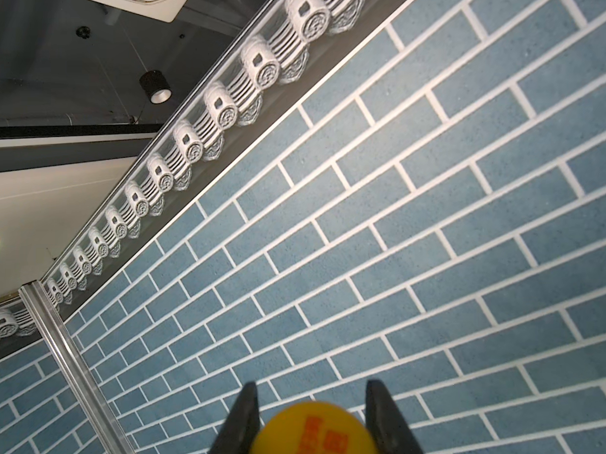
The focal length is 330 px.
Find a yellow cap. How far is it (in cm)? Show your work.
Pixel: (312, 448)
Opposite edges: (252, 445), (375, 445)
Apparent span = 375 - 252 = 123 px
Real span ≈ 2.7 cm
Depth = focal length · real span / apparent span = 330 · 2.7 / 123 = 7.2 cm
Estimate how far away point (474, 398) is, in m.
0.394
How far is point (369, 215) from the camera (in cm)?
39.7
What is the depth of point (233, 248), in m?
0.496
